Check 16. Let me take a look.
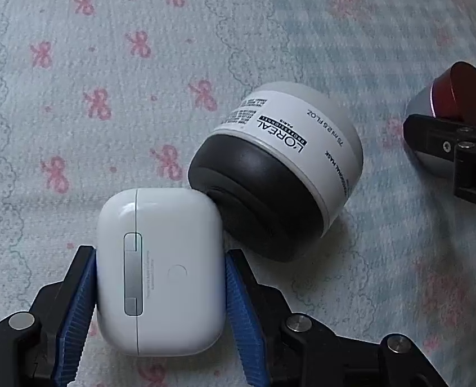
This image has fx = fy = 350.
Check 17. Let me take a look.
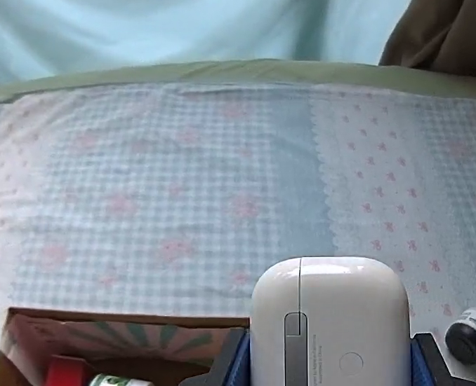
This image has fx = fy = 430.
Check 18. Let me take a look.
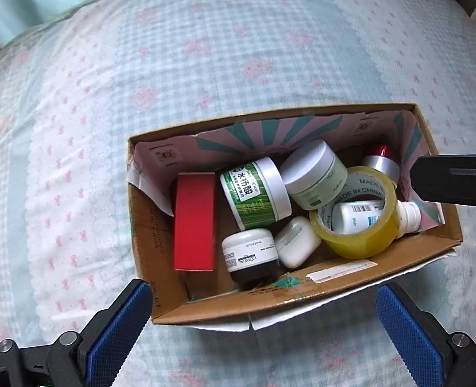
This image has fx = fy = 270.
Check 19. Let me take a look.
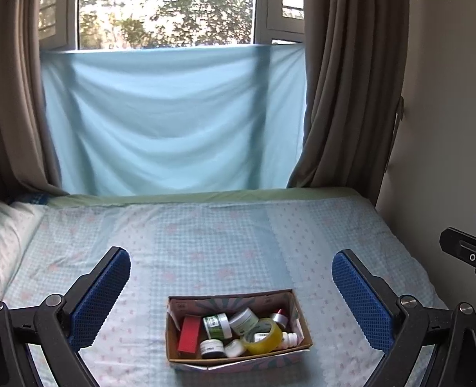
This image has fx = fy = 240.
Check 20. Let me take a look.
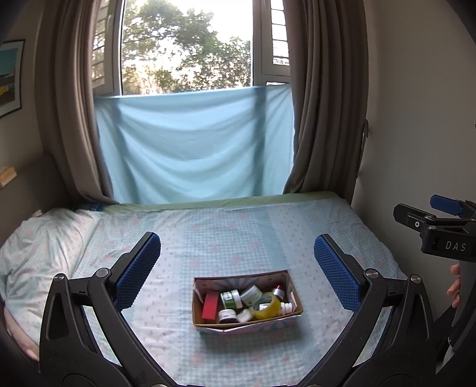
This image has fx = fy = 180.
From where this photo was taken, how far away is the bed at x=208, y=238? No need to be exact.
805 mm
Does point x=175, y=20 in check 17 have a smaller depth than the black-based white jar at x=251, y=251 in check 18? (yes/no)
no
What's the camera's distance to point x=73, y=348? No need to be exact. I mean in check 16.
74 mm
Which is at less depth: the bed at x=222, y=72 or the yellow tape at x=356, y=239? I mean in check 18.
the yellow tape
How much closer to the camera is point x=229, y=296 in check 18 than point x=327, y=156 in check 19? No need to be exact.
773 mm
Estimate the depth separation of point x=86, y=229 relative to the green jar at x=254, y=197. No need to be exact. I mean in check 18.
65 mm
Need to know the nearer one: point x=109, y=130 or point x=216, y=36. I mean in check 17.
point x=109, y=130
